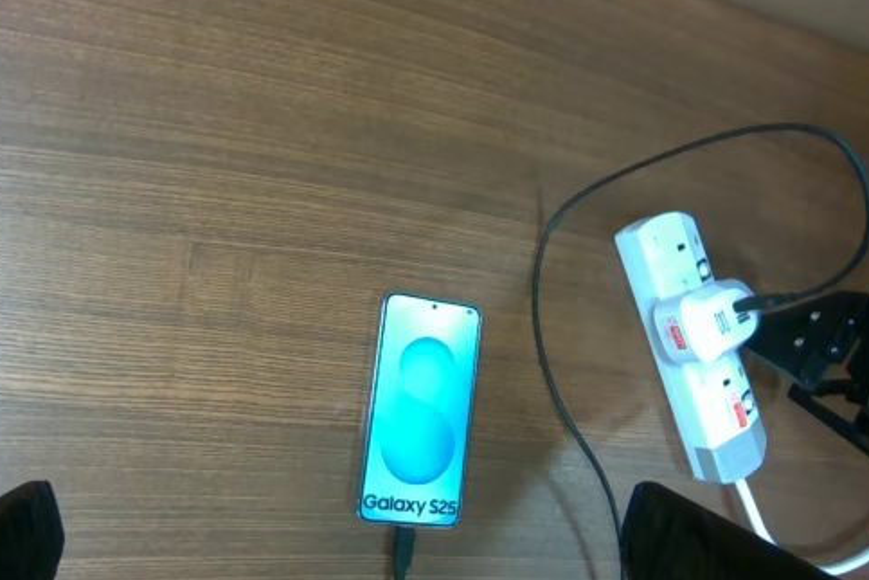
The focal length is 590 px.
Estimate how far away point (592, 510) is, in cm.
42.2
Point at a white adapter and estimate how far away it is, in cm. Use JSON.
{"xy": [697, 330], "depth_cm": 40.1}
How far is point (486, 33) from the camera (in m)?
0.434
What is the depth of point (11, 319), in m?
0.321
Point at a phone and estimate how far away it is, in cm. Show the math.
Position in the image: (429, 328)
Edges: (407, 523), (432, 300)
Span in pixels = √((432 - 407)² + (523 - 300)²) = 224 px
Actual span ≈ 14.5 cm
Depth = focal length · actual span / span in pixels = 590 · 14.5 / 224 = 38.2 cm
